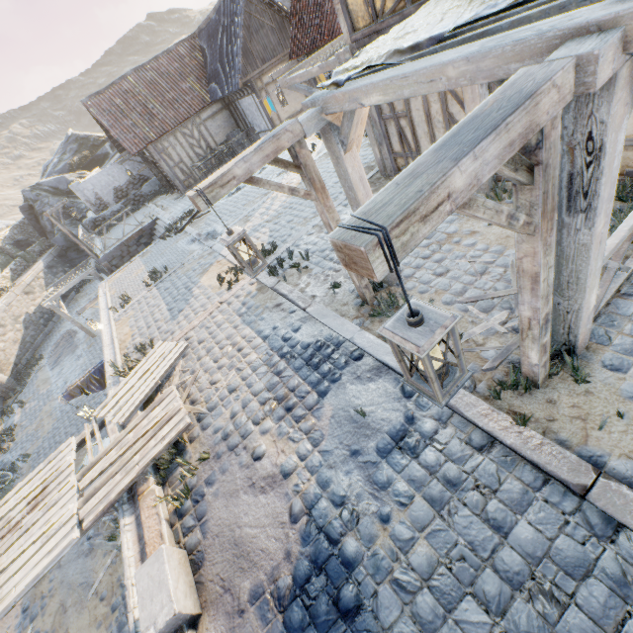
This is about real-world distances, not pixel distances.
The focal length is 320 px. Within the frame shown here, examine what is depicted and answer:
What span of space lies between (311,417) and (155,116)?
65.7 ft

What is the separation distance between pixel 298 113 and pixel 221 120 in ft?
16.5

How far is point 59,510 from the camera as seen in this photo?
16.7ft

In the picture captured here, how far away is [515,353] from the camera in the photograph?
3.79m

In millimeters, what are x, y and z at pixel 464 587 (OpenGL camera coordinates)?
(1242, -2280, -2658)

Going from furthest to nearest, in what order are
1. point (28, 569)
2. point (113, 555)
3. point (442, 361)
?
1. point (113, 555)
2. point (28, 569)
3. point (442, 361)

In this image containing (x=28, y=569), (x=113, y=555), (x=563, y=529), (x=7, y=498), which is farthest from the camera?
(x=113, y=555)

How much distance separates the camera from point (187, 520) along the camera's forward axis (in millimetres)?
4227

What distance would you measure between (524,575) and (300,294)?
5.11 m

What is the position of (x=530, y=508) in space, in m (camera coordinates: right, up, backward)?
(1.90, -1.71, -2.81)

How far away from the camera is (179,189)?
743 inches

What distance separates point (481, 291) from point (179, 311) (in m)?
7.31

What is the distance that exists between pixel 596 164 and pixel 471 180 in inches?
53.6

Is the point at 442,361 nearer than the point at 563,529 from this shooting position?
Yes

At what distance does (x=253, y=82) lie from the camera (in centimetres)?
1520

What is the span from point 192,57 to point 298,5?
10432 millimetres

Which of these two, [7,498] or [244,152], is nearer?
[244,152]

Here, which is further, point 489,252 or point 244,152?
point 489,252

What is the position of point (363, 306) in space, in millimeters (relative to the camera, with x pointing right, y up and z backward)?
(819, 181, -5520)

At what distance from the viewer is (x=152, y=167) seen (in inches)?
765

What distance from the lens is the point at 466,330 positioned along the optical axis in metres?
4.29

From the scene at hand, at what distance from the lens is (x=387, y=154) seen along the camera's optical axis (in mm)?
7938

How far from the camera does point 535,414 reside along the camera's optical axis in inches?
129
